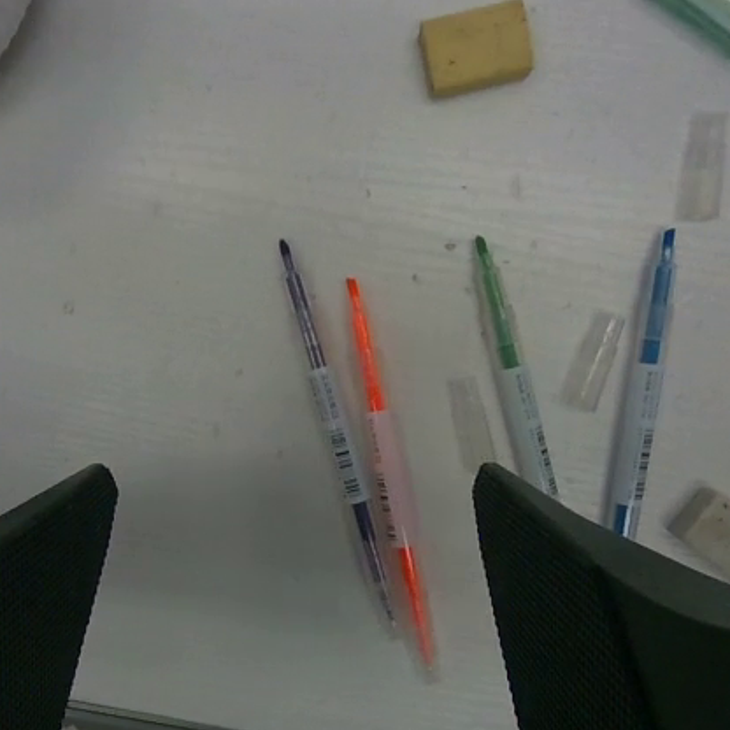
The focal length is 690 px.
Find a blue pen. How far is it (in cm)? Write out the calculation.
Pixel: (332, 413)
Endpoints: (282, 240), (393, 623)
Size in pixels = √((393 - 282)² + (623 - 240)²) = 399 px
True size ≈ 14.0 cm
Depth = focal length · true size / size in pixels = 690 · 14.0 / 399 = 24.2 cm
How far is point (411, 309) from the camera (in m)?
0.235
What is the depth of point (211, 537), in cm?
24.8
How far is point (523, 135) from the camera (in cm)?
22.7
